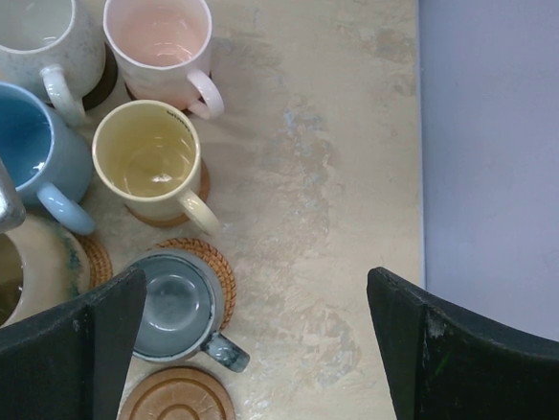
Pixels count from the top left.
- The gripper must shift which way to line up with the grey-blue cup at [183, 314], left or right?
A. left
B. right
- A
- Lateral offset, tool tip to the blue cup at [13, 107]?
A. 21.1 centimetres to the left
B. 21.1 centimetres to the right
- A
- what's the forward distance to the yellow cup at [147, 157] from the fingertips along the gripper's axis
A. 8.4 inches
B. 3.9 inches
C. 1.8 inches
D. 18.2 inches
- A
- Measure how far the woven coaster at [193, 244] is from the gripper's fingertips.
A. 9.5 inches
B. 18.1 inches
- A
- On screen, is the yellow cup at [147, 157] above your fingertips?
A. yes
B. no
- A
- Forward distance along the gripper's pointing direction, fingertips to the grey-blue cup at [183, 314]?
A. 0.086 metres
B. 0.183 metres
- A
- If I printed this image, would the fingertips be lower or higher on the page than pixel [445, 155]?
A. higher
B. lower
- B
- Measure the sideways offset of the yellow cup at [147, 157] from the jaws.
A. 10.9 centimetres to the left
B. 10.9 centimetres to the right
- A
